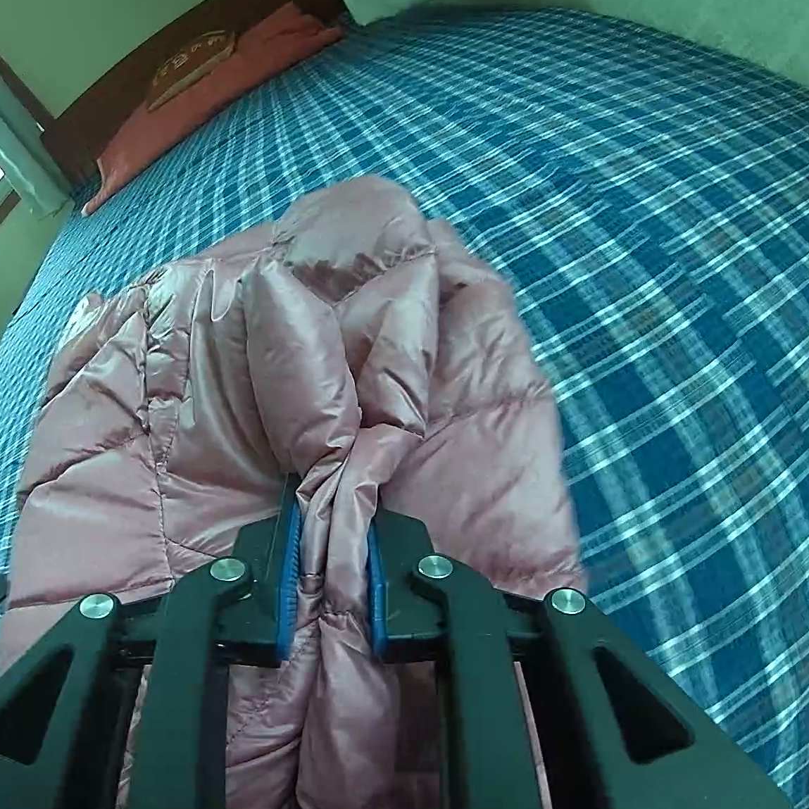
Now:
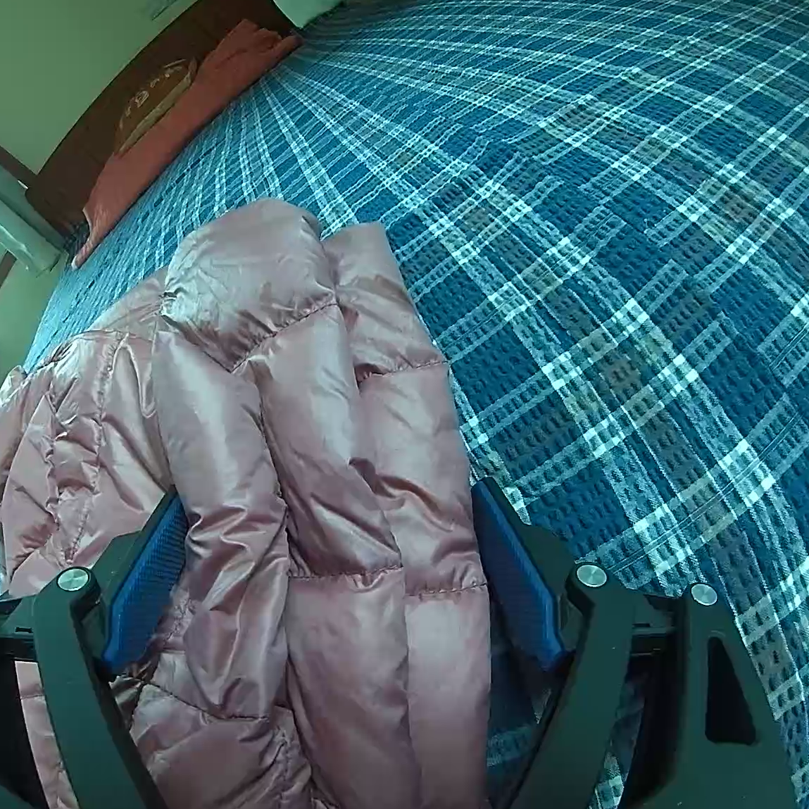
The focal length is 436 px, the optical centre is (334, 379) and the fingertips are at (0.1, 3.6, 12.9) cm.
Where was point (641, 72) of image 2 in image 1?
[669, 139]
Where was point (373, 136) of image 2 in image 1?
[452, 141]
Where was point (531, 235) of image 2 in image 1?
[588, 237]
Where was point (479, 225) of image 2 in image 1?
[552, 224]
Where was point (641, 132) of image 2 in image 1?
[665, 182]
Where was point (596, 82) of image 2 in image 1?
[635, 140]
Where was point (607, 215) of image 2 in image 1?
[637, 233]
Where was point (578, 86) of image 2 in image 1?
[623, 140]
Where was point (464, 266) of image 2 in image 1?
[542, 250]
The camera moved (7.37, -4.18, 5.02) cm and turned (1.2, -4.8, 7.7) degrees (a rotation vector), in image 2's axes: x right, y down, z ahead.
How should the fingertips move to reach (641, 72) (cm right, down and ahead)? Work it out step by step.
Same point in image 1: (669, 139)
Lens distortion: too large to triangulate
Depth ≈ 14.0 cm
Right of the camera ≈ 16.2 cm
Down from the camera ≈ -16.2 cm
Offset = (right, down, depth) - fingertips = (16.2, -16.2, 14.0) - (0.1, 3.6, 12.9) = (16.1, -19.8, 1.1) cm
Between the fingers? no
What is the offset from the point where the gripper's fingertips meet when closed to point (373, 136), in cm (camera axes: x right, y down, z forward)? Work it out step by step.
Same point in image 1: (452, 141)
Lens distortion: too large to triangulate
Depth ≈ 27.5 cm
Right of the camera ≈ 2.8 cm
Down from the camera ≈ -17.4 cm
Offset = (right, down, depth) - fingertips = (2.8, -17.4, 27.5) - (0.1, 3.6, 12.9) = (2.7, -21.0, 14.6) cm
Between the fingers? no
